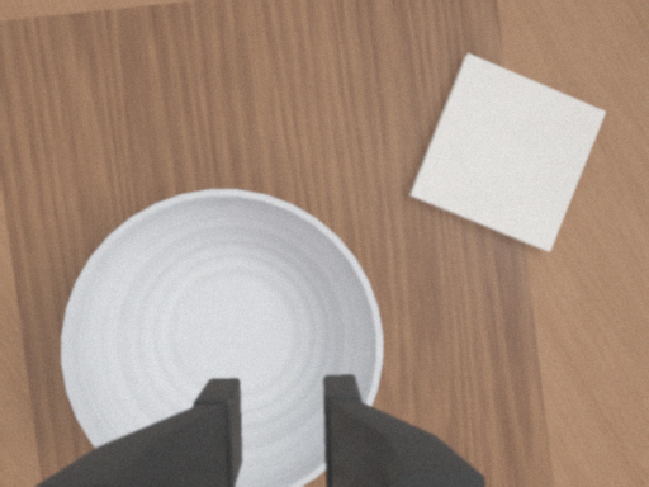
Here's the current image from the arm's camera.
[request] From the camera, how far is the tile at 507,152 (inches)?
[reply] Roughly 10.9 inches from the viewpoint.
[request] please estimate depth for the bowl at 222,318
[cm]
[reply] Roughly 27.5 centimetres from the viewpoint.
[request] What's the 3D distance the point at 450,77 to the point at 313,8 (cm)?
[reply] They're about 8.8 centimetres apart.
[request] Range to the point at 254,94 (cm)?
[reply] 27.8 centimetres, roughly.
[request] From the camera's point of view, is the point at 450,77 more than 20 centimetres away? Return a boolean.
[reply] true
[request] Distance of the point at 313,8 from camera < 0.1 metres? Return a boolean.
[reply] false
